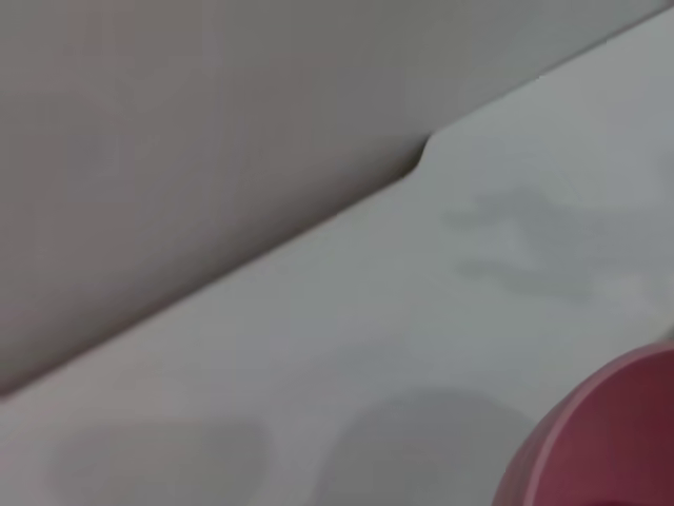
<question>Check if the spot at (628, 342) is closer to camera than the spot at (591, 44). Format: JSON</question>
<answer>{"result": true}</answer>
<question>Check if the spot at (538, 215) is closer to camera than the spot at (169, 134). Format: JSON</question>
<answer>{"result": false}</answer>
<question>Check if the spot at (270, 148) is closer to camera than the spot at (614, 47). Format: JSON</question>
<answer>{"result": true}</answer>
<question>What depth does the camera see the spot at (558, 387) at (cm)? Format: JSON</question>
<answer>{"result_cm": 37.1}</answer>
<question>Can you estimate how far the spot at (538, 215) is from the spot at (270, 148) (cm)? Format: JSON</question>
<answer>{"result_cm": 19.9}</answer>
